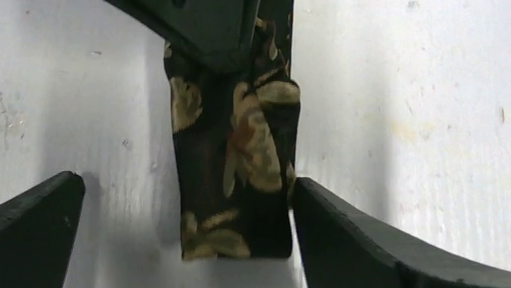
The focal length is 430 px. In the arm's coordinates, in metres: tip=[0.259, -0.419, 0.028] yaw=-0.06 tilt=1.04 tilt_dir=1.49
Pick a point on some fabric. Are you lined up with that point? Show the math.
Fabric: pixel (236, 109)
Where the gripper would land, going straight down: (185, 184)
Error right in the image ≈ 0.015 m
Error up in the image ≈ 0.023 m
Image right, in the arm's axes = (cos(yaw), sin(yaw)) = (cos(-0.06), sin(-0.06)) = (0.998, -0.060)
Image up, in the arm's axes = (-sin(yaw), cos(yaw)) = (0.060, 0.998)
Move = error right × image right + error up × image up = 0.015 × (0.998, -0.060) + 0.023 × (0.060, 0.998) = (0.016, 0.022) m
Target = tip + move = (0.259, -0.419) + (0.016, 0.022) = (0.275, -0.397) m
Distance to move = √(0.016² + 0.022²) = 0.027 m
Lined up (within 0.02 m)? 0.027 ≥ 0.02, so no
